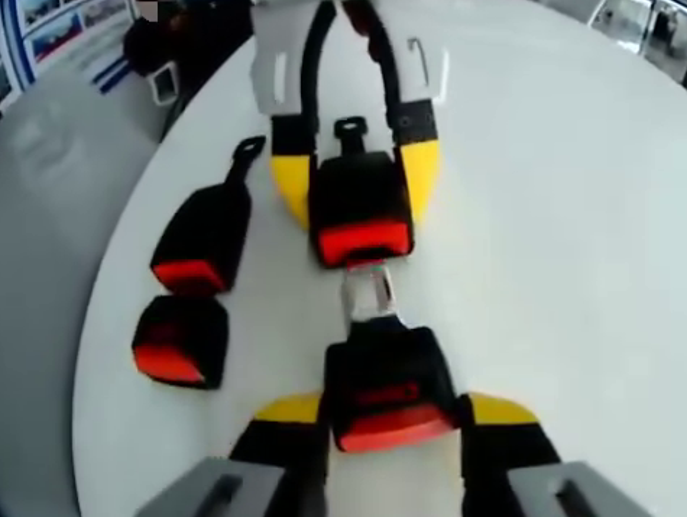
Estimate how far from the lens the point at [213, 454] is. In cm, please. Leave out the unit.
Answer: 12.0
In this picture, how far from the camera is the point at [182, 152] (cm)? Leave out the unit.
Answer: 27.8
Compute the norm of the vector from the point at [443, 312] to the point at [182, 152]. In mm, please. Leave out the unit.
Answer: 292
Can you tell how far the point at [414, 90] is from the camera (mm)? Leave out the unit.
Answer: 134
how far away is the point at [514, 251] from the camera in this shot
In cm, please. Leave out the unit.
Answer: 15.8
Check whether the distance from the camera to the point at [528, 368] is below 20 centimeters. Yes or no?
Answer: Yes.
